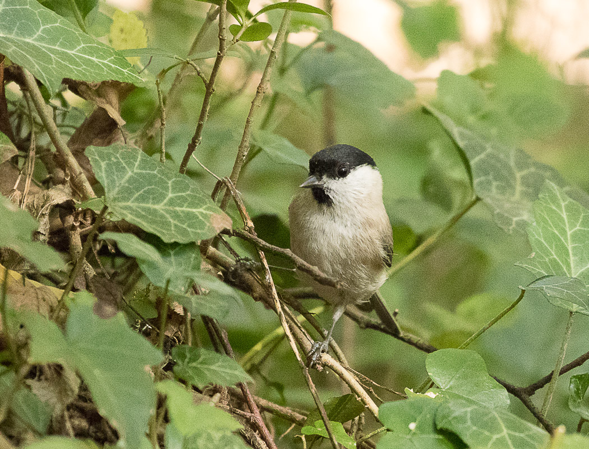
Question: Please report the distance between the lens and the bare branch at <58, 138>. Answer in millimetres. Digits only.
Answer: 249

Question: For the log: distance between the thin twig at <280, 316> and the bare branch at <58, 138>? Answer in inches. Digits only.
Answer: 3.8

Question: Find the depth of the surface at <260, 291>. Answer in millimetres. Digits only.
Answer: 271

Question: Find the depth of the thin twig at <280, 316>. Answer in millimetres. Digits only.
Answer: 244

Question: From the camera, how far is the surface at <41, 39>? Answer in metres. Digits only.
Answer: 0.232

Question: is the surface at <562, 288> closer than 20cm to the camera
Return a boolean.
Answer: False

